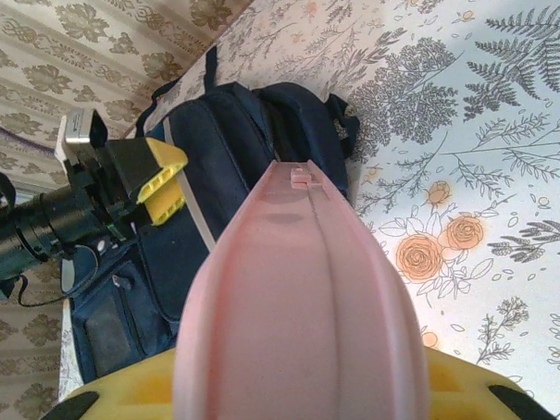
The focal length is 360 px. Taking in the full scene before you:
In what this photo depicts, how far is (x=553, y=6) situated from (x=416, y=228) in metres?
0.20

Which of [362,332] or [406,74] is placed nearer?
[362,332]

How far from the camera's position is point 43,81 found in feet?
2.10

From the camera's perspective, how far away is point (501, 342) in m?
0.25

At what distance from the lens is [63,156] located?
32.9 cm

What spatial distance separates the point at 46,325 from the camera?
31.58 inches

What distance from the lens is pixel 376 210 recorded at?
33.5 cm

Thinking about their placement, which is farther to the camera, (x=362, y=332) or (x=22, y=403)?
(x=22, y=403)

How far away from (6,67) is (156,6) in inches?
11.03

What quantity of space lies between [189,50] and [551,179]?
23.05 inches

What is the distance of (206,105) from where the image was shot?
0.41 metres

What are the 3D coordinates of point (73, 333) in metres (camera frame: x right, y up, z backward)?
(-0.279, -0.167, -0.489)

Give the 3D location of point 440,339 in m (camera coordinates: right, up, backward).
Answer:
(0.124, -0.100, -0.276)

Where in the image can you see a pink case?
[302,293]

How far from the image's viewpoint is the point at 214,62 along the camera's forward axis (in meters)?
0.57

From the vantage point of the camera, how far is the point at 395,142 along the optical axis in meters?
0.34

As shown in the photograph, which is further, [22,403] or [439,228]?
[22,403]

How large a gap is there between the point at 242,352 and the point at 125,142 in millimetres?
303
